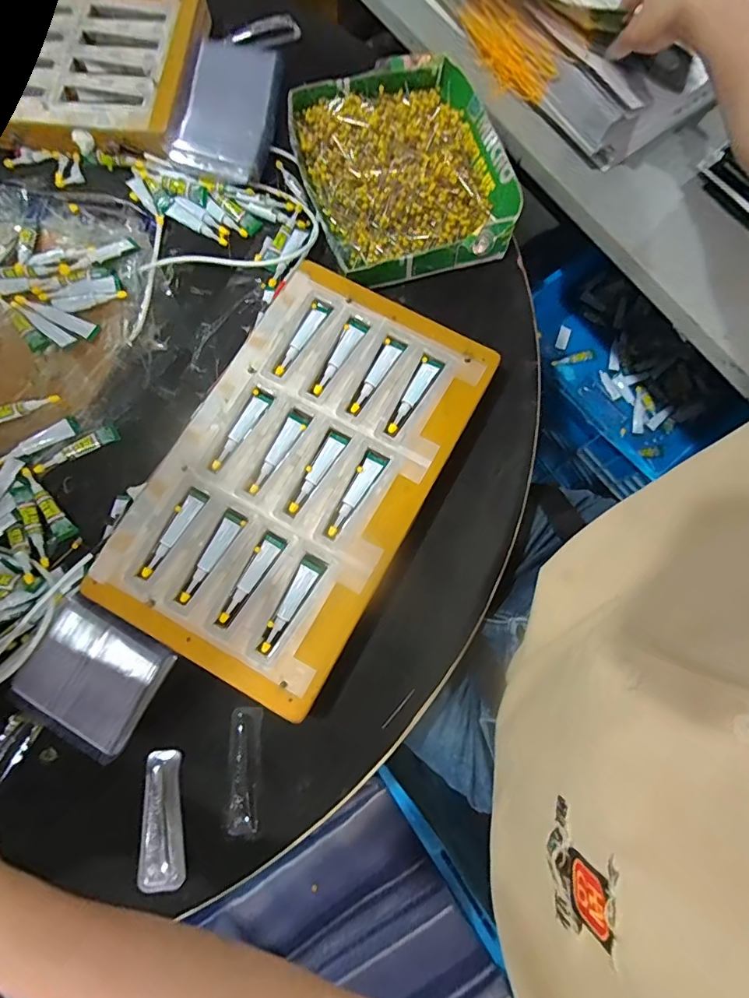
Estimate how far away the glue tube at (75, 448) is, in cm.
46.7
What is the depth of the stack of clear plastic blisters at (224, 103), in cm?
53.6
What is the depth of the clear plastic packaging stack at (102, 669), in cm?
39.6
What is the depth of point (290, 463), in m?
0.422
